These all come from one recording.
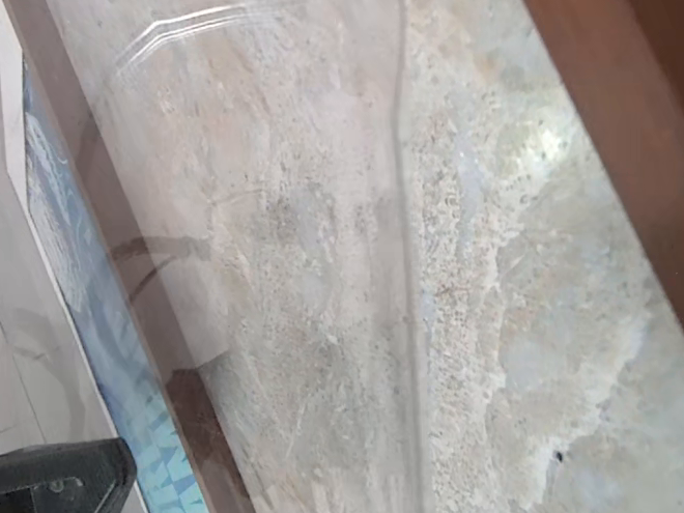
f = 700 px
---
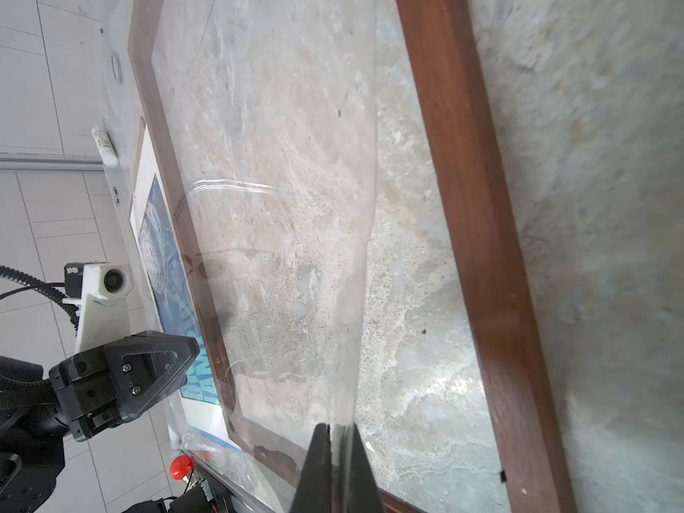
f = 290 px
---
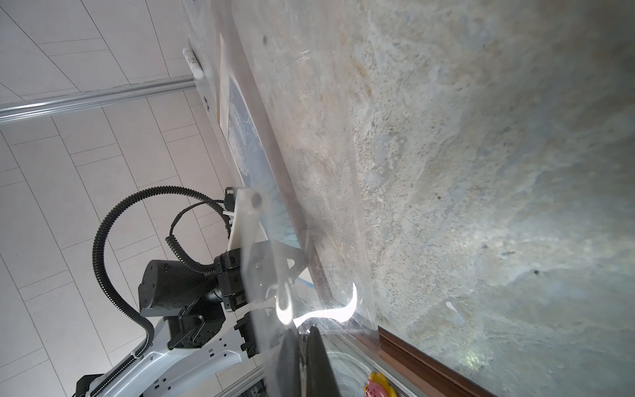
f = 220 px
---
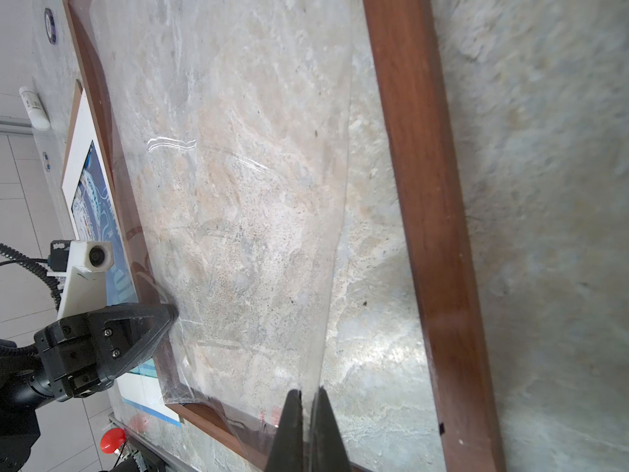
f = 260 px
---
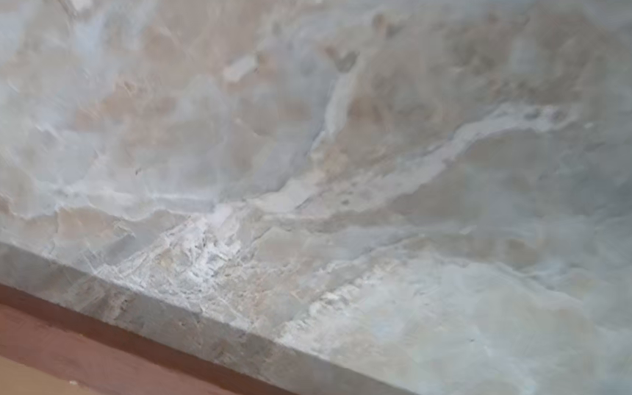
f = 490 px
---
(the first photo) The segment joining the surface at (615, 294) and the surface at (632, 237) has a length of 1.2 centimeters.
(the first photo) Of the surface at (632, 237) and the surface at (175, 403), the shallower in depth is the surface at (632, 237).
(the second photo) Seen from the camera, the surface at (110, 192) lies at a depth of 74.9 centimeters.
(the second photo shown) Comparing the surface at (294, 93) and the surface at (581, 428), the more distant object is the surface at (294, 93).
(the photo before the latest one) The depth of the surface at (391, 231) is 11.4 centimeters.
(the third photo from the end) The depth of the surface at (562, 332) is 9.7 centimeters.
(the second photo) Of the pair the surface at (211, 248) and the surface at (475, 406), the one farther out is the surface at (211, 248).
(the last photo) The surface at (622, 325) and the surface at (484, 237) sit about 4.6 centimeters from each other.
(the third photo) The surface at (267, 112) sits 29.7 centimeters from the camera.
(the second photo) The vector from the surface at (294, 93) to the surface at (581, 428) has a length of 19.1 centimeters.
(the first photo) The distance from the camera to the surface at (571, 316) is 12.5 centimeters.
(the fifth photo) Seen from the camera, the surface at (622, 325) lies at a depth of 17.3 centimeters.
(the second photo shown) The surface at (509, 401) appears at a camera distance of 10.1 centimeters.
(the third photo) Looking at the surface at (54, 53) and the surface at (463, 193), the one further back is the surface at (54, 53).
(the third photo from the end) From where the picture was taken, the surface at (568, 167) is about 7.8 centimeters away.
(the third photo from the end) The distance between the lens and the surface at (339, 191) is 21.2 centimeters.
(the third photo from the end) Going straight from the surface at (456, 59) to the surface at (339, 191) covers 12.8 centimeters.
